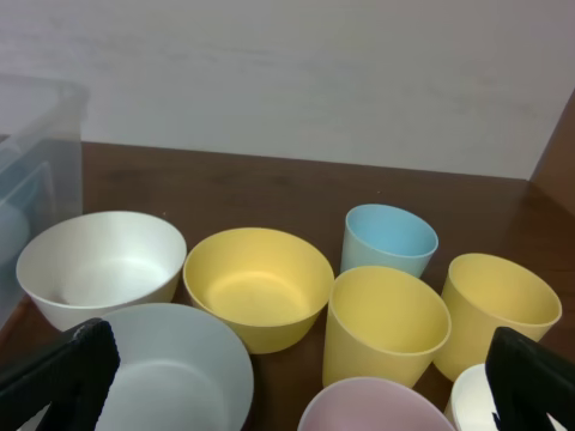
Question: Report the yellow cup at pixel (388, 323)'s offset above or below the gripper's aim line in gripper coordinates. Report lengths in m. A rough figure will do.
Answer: down: 0.12 m

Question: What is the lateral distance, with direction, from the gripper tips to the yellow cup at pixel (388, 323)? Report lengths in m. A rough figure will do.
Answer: right: 0.07 m

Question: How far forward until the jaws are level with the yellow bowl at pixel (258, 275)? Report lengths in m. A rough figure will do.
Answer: 0.24 m

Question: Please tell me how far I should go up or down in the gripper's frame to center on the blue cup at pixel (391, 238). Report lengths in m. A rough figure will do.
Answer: down: 0.10 m

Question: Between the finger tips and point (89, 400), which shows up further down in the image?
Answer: point (89, 400)

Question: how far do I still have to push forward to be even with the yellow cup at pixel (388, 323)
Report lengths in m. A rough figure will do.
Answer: 0.15 m

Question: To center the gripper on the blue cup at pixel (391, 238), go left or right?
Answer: right

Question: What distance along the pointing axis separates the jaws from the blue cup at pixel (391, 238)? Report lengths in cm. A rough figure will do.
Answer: 24 cm

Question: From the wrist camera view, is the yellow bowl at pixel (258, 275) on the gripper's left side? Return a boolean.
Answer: true

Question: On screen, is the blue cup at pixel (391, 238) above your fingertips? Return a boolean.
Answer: true

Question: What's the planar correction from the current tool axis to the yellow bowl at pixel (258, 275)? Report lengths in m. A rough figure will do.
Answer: left: 0.04 m, down: 0.13 m

